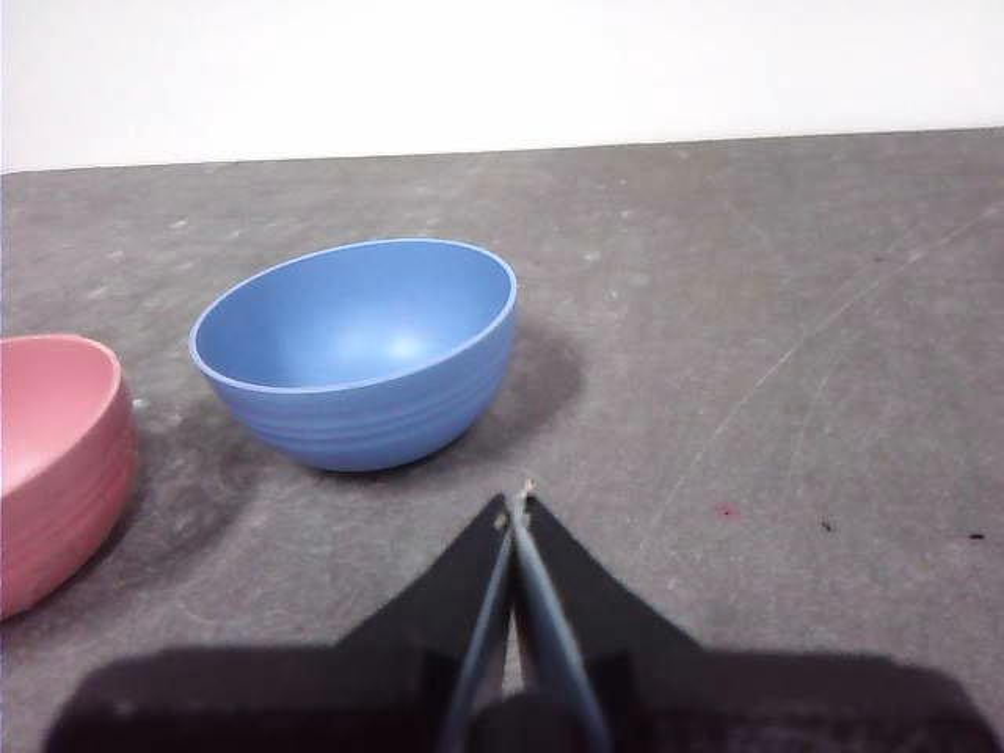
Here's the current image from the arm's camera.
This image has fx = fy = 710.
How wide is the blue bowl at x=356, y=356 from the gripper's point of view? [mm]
about 124 millimetres

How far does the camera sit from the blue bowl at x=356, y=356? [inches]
about 15.3 inches

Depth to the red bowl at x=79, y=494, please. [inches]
about 10.3 inches

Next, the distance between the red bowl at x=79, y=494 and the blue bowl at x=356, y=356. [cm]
about 15.6 centimetres

